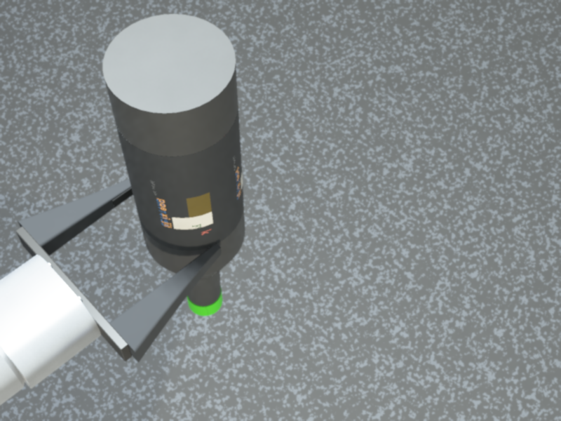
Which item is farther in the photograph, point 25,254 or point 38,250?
point 25,254

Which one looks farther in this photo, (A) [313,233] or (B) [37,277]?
(A) [313,233]

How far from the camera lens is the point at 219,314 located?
62.28 inches

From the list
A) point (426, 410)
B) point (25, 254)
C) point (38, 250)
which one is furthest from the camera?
point (25, 254)

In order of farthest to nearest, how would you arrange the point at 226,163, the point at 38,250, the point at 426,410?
the point at 426,410
the point at 38,250
the point at 226,163

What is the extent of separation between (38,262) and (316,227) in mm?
1096

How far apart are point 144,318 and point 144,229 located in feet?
0.244

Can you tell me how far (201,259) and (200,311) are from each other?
0.153 m

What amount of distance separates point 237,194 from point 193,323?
1.028 metres

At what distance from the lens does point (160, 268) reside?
5.301 ft

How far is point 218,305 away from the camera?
735 millimetres

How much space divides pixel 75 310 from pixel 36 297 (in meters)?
0.027

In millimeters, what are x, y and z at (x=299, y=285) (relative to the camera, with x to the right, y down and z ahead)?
(35, 139, 1599)

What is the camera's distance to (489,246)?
1.620m

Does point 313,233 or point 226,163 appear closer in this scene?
point 226,163

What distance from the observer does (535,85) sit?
174.0cm

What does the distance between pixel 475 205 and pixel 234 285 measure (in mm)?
486

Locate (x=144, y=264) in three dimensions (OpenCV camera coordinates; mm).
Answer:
(-257, 102, 1619)

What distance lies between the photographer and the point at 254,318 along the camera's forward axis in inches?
62.14

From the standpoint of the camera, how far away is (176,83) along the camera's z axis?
484 mm

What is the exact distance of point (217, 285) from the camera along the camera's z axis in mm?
707

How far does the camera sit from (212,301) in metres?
0.722

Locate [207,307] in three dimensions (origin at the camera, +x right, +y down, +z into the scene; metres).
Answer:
(-0.061, 0.082, 0.726)
